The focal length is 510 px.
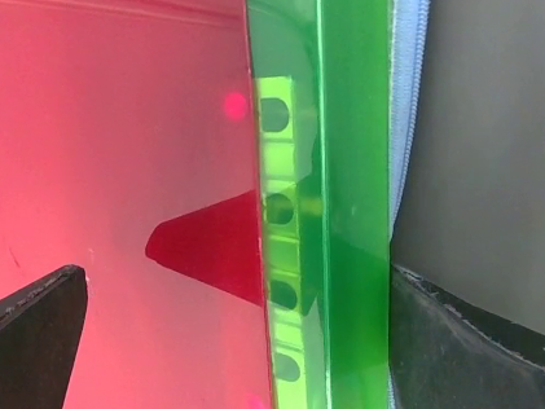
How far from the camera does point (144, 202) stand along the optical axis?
0.538ft

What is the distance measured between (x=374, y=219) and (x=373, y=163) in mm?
14

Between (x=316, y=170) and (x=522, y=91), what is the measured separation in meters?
0.048

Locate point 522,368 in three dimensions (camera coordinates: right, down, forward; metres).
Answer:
(0.037, 0.025, 0.079)

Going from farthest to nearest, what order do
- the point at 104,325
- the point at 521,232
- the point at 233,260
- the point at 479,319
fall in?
the point at 104,325
the point at 233,260
the point at 521,232
the point at 479,319

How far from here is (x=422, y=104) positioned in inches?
5.11

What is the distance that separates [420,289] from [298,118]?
0.049 meters

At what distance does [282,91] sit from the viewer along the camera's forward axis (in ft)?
0.396

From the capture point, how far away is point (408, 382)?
0.414 ft

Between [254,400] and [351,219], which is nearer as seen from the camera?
[351,219]

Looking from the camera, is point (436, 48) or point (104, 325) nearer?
point (436, 48)

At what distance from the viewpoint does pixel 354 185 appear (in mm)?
123

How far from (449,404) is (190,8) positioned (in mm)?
117

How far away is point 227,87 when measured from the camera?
0.466 ft

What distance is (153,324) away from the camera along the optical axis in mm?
175

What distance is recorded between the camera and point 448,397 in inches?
4.08

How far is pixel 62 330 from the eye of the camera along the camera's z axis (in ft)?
0.410

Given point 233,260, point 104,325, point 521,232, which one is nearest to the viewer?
point 521,232

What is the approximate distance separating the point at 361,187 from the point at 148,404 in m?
0.121

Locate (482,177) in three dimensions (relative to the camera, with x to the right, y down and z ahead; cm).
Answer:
(5.0, -0.6, 12.5)

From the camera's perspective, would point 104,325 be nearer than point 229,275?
No

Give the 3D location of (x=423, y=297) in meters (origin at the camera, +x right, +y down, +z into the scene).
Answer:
(0.034, 0.021, 0.118)

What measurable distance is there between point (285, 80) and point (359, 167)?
0.027 meters
